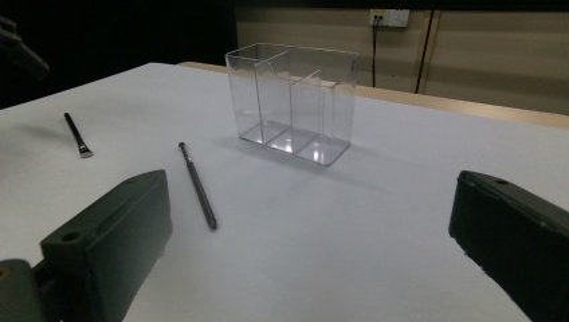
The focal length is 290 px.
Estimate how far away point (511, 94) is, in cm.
125.9
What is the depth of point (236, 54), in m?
0.318
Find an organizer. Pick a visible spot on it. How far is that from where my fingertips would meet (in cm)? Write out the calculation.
Where the fingertips would meet: pixel (306, 177), depth ≈ 11.2 cm
Organizer: pixel (293, 82), depth ≈ 26.9 cm
Forward = object depth − fingertip depth = 26.9 − 11.2 = 15.7 cm
Right of the fingertips ≈ 0.0 cm
Down from the fingertips ≈ -7.8 cm
Total distance = √(forward² + right² + down²) = √(15.7² + 0.0² + (-7.8)²) = 17.5 cm
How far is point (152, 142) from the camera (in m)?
0.361
